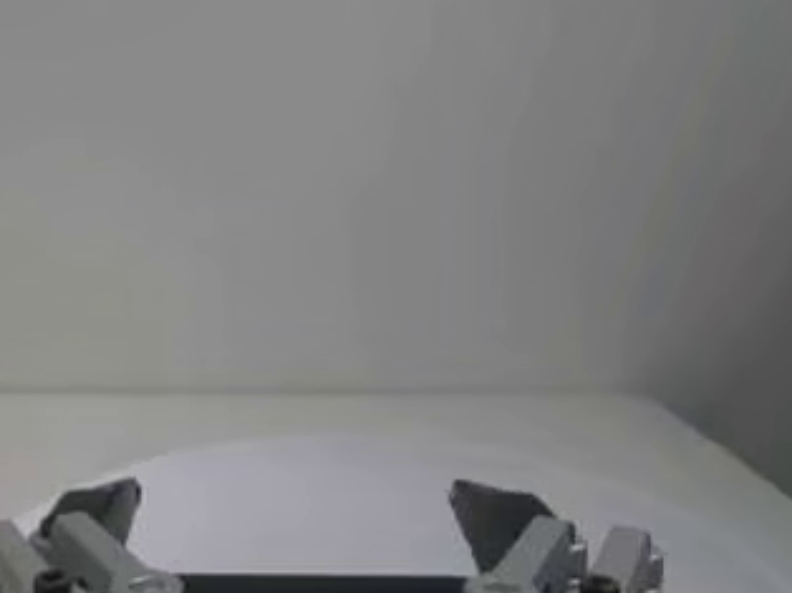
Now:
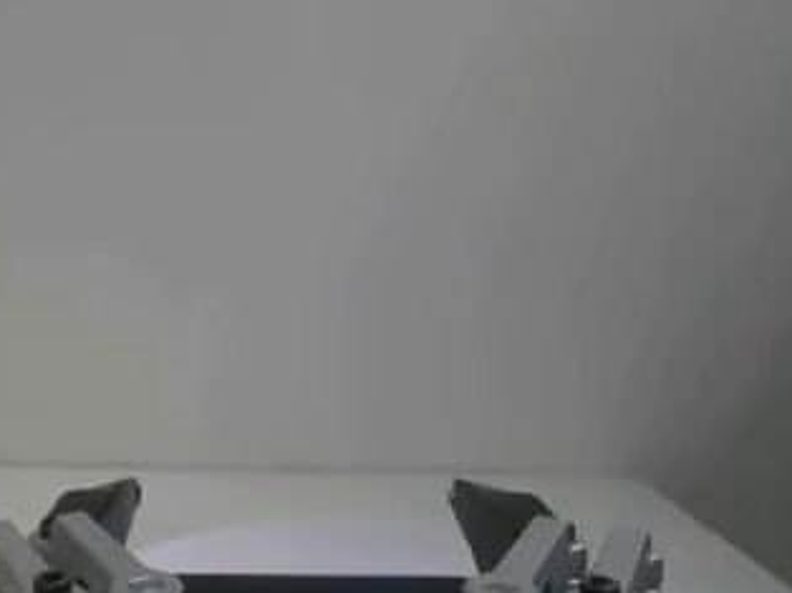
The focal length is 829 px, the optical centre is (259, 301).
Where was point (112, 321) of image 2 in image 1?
[104, 246]
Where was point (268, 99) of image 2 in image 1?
[258, 10]
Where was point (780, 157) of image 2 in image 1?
out of view
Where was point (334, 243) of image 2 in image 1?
[329, 160]
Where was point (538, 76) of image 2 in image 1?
out of view
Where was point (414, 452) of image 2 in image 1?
[416, 374]
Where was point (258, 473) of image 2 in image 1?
[257, 396]
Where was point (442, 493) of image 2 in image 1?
[443, 413]
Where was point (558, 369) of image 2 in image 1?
[564, 287]
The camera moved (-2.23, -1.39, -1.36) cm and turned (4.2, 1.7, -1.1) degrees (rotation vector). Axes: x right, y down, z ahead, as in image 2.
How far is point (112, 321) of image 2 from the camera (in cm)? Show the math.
Match in image 1: (104, 246)
Lens distortion: small
Without the rotation = (104, 246) rotated by (-4.2, -1.7, 1.1) degrees = (79, 303)
Shift in x = 79 - 112 = -33 px
Pixels from centre = 79 - 259 = -180 px
Depth = (focal length * move right - pixels from centre * move ahead) / shift = (829 * (-2.23) - (-180) * (-1.36)) / (-33) = (-1848.67 - 244.8) / (-33) = -2093.47 / (-33) = 63.4 cm
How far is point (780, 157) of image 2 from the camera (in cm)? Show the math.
Match in image 1: out of view, so can't triangulate
Depth by eye ~ 63.8 cm
